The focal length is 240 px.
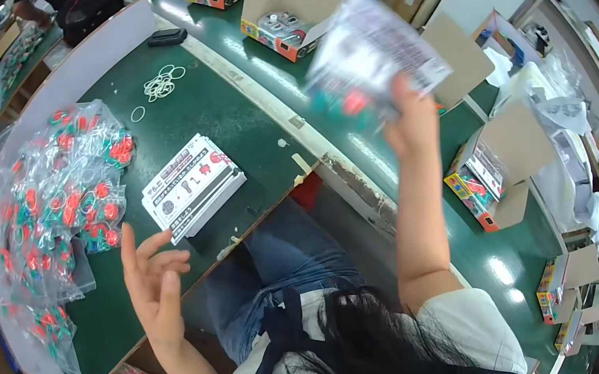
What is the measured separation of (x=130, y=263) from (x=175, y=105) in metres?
0.357

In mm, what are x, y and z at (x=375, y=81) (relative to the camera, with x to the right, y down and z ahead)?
(75, -106, 216)

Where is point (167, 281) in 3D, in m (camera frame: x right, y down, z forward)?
(-0.125, 0.087, 0.191)

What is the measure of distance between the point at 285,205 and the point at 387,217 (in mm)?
276

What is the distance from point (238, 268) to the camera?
0.646 m

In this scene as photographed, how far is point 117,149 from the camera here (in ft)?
1.192

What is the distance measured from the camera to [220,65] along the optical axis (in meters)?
0.449

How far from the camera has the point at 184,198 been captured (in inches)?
12.25

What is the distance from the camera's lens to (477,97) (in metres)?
0.523

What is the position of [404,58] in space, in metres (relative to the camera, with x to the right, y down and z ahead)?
(0.104, -0.130, 0.202)

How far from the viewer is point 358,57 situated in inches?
7.78

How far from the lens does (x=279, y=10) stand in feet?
1.639

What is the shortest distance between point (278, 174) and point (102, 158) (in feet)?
1.128

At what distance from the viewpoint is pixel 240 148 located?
15.87 inches

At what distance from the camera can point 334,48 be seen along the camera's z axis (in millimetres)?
185
